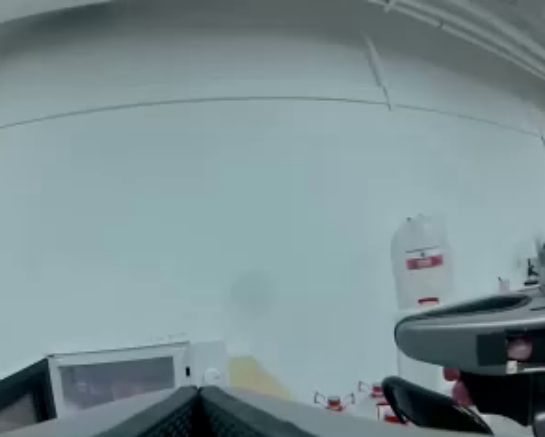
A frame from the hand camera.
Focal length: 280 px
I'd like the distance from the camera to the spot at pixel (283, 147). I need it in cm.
156.4 centimetres.
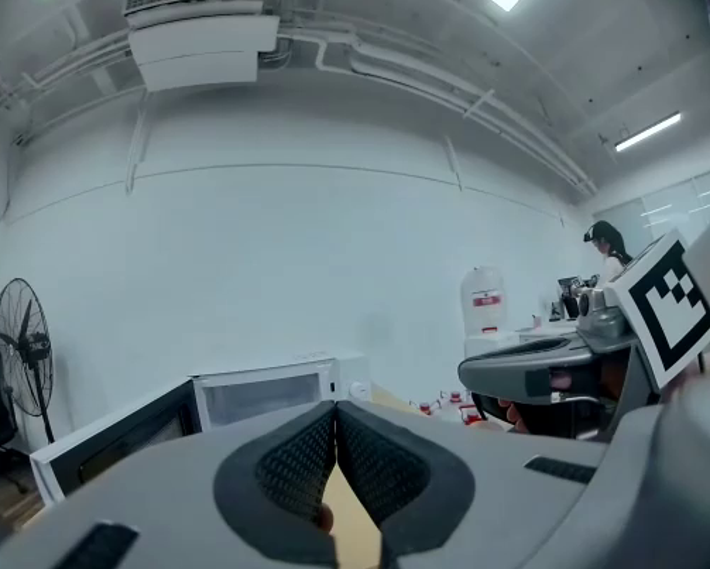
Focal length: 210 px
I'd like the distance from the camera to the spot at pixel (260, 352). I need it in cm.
102.4 centimetres.
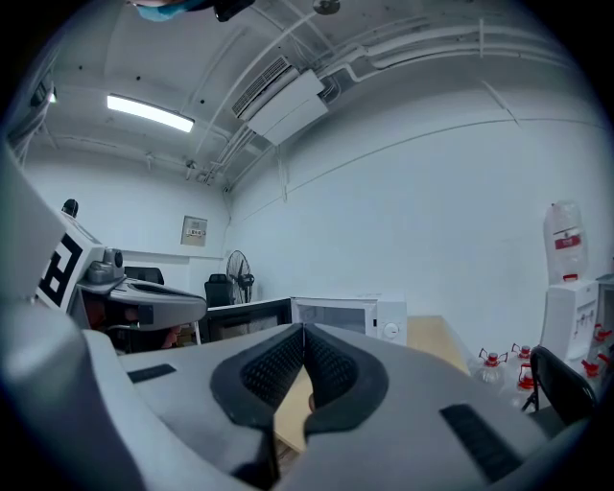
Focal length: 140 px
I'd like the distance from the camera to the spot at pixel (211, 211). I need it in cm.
252.0 centimetres.
